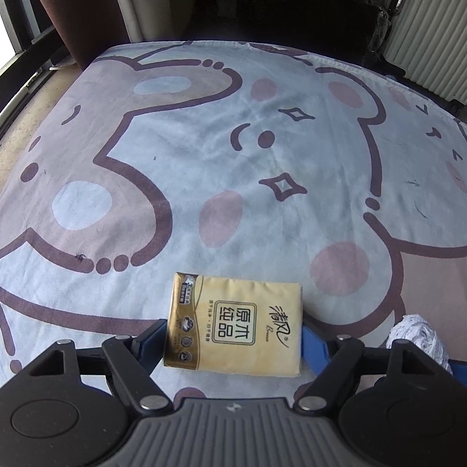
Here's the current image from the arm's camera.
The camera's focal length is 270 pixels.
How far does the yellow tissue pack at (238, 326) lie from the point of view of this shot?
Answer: 13.3 cm or so.
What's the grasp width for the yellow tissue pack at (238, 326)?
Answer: Maybe 6.8 cm.
